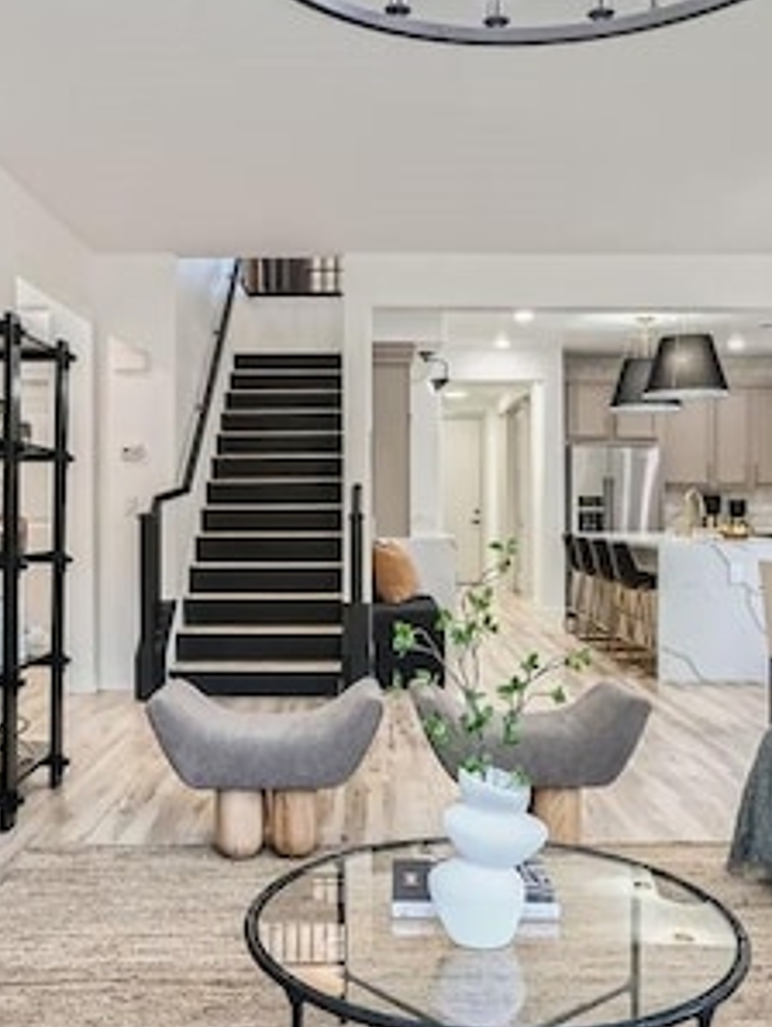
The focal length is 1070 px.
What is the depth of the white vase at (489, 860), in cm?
196.0
